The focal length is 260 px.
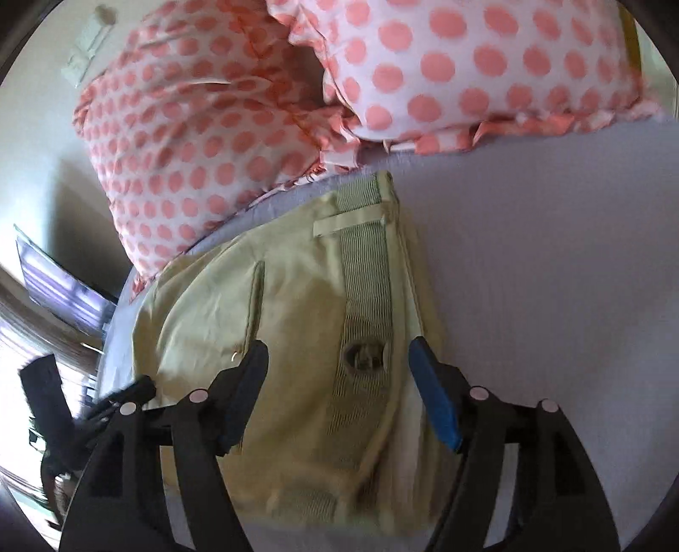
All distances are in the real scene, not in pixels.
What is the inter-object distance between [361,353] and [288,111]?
1.021 feet

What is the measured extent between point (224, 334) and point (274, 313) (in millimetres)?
54

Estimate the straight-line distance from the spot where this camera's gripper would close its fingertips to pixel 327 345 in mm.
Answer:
11

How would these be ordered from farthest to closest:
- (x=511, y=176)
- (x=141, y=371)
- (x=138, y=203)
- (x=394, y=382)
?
(x=138, y=203)
(x=141, y=371)
(x=511, y=176)
(x=394, y=382)

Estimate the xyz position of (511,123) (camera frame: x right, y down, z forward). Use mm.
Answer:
(150, -132, 161)

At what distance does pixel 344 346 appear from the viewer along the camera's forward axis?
13.3 cm

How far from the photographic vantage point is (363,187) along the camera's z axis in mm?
155

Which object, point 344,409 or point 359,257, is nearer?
point 344,409

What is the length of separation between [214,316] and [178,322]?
0.075 meters

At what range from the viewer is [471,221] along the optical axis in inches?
5.91

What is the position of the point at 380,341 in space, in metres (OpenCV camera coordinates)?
(0.021, 0.032, 0.126)

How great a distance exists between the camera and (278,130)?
10.74 inches

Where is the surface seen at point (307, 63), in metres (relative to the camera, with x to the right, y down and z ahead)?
(-0.045, -0.311, 0.288)

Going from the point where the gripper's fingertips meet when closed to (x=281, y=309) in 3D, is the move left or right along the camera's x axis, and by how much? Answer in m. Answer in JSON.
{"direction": "left", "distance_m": 0.037}

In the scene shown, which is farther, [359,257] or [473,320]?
[359,257]

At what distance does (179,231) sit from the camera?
0.335 m

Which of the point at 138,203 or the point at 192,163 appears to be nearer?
the point at 192,163

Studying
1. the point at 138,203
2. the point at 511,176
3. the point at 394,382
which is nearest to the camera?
the point at 394,382

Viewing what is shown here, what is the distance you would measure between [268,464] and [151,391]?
0.571 feet

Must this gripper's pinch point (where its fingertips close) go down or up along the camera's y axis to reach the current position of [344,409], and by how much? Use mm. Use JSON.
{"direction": "down", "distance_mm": 28}

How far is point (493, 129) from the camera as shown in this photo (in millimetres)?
162

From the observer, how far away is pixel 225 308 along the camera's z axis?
0.195 m

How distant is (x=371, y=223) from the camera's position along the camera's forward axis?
14.9cm

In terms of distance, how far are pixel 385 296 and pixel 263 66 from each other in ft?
1.176

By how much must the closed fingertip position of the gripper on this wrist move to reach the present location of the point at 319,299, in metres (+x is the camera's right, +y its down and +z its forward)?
(-0.012, -0.023, 0.025)

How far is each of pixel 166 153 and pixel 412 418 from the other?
0.407m

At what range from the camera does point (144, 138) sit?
0.274 m
